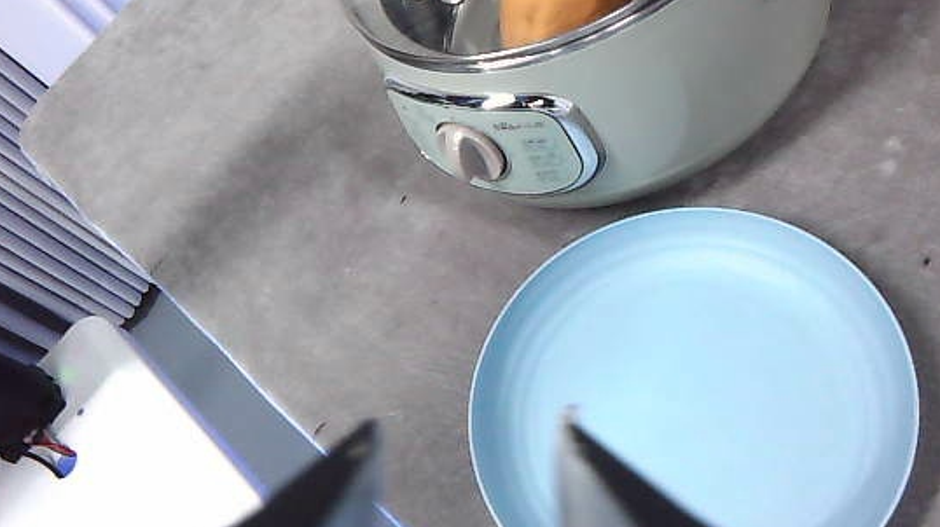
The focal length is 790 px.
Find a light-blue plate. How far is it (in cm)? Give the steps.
Pixel: (718, 342)
Opposite edges: (470, 401), (915, 395)
Apparent span = √((915 - 470)² + (401 - 395)²) = 445 px
Real span ≈ 19.9 cm
Depth = focal length × real span / apparent span = 790 × 19.9 / 445 = 35.3 cm
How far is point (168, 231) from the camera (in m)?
0.608
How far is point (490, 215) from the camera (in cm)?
48.5
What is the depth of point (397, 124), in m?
0.557
